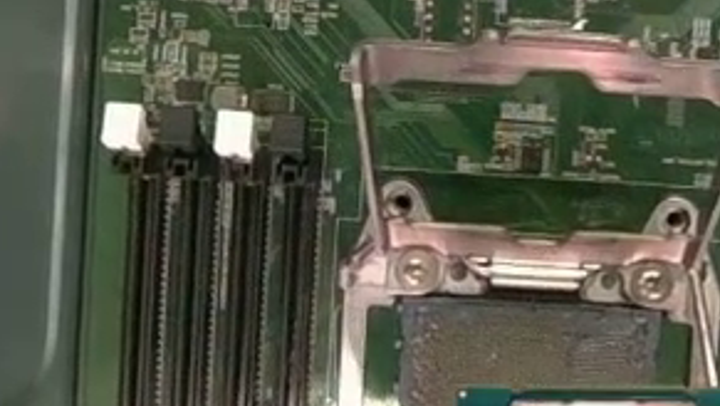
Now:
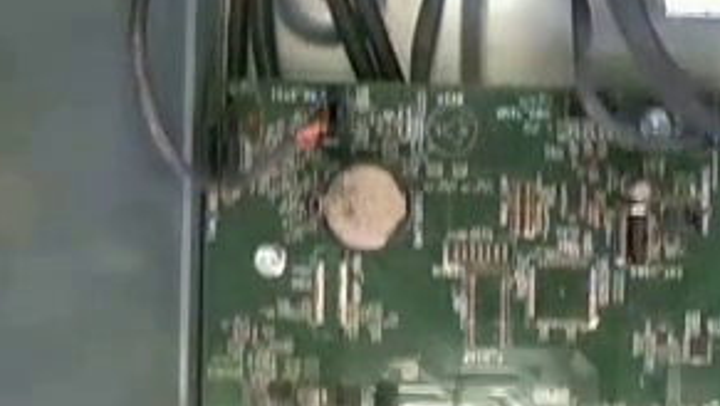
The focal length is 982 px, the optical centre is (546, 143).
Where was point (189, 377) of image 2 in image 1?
[77, 62]
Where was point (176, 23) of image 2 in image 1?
out of view
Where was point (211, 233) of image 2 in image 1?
out of view
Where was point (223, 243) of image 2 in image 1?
out of view
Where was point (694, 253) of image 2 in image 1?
out of view
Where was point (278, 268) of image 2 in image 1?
out of view
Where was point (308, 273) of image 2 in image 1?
out of view
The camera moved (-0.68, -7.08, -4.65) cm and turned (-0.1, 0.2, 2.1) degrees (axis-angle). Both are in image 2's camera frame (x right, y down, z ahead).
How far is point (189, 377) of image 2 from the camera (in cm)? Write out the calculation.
Same point in image 1: (77, 62)
Lens distortion: small
Without the rotation = (77, 62) rotated by (0.1, -0.2, -2.1) degrees = (70, 77)
Parallax in y = 77 - 377 = -300 px
Pixels from centre = 77 - 143 = -66 px
Depth = (focal length * move down - pixels from centre * move ahead) / parallax = (982 * (-7.08) - (-66) * (-4.65)) / (-300) = (-6952.56 - 306.9) / (-300) = -7259.46 / (-300) = 24.2 cm
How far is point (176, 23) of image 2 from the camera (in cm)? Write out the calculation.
Same point in image 1: out of view, so can't triangulate
Depth by eye ≈ 22.9 cm
